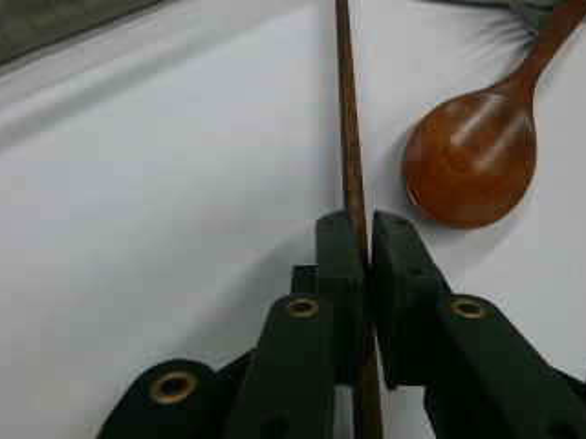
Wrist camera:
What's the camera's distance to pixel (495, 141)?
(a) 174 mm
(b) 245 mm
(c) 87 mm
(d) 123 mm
(d)

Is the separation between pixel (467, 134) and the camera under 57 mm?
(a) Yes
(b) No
(b)

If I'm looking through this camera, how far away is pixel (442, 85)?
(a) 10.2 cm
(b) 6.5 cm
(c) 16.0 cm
(c)

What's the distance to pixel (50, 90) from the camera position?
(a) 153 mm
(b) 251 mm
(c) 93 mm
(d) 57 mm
(a)

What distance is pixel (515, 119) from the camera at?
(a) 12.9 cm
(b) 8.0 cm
(a)

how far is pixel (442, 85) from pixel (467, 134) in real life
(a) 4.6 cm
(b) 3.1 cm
(a)

